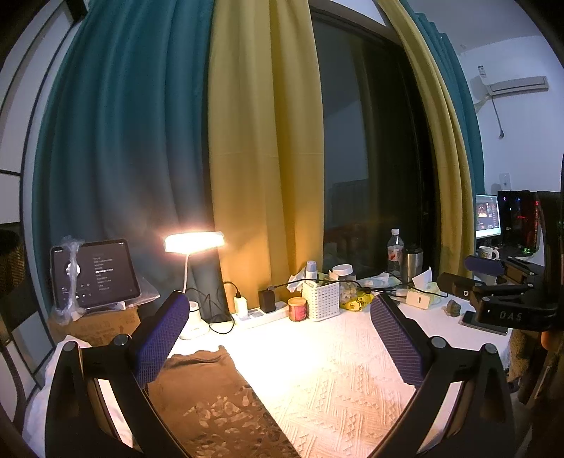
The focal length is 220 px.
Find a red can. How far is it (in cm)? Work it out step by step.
Pixel: (296, 304)
Edges: (296, 297), (299, 321)
Apparent size = sqrt((299 - 296)**2 + (321 - 297)**2) = 24 px
True size ~ 7.5 cm
Depth = focal length * true size / apparent size = 220 * 7.5 / 24 = 68.8 cm
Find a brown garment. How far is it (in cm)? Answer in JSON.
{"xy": [204, 401], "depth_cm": 28.8}
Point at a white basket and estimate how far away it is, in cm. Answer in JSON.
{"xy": [322, 299], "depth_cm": 61.3}
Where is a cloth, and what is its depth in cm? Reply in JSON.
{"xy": [265, 110], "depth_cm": 58.3}
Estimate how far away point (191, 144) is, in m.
0.514
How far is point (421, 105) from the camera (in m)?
0.871
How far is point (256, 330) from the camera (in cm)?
58.8
